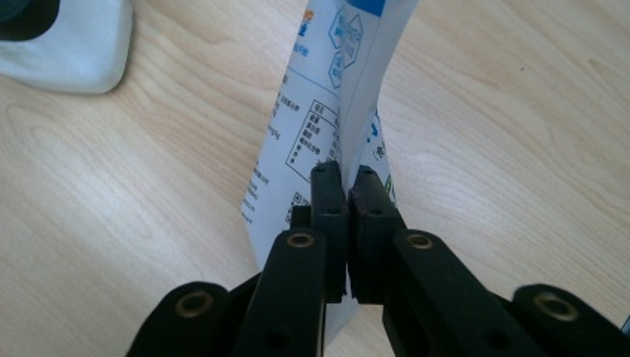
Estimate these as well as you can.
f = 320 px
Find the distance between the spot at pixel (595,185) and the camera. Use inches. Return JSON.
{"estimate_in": 8.8}
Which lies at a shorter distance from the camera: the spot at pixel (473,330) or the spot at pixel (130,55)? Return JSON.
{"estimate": "spot at pixel (473,330)"}
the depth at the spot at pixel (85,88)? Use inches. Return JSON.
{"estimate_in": 7.7}
